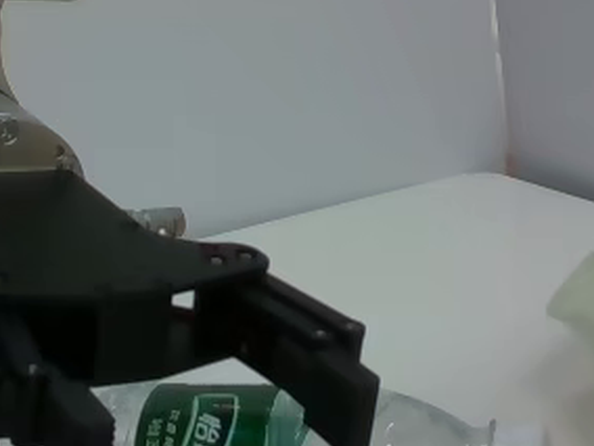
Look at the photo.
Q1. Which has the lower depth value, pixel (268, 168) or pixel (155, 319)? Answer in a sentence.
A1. It's pixel (155, 319).

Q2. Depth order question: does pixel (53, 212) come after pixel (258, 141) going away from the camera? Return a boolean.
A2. false

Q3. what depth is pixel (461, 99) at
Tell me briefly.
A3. Somewhere near 98.9 centimeters.

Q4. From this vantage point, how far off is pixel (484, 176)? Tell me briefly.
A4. About 99.1 centimeters from the camera.

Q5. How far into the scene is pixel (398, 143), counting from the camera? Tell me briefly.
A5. Maybe 98.1 centimeters.

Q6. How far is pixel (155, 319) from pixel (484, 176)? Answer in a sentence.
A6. That's roughly 68.6 centimeters.

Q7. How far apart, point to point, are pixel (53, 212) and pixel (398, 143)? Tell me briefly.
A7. Approximately 63.2 centimeters.

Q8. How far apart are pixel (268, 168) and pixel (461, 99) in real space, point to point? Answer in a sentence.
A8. The distance is about 16.1 centimeters.

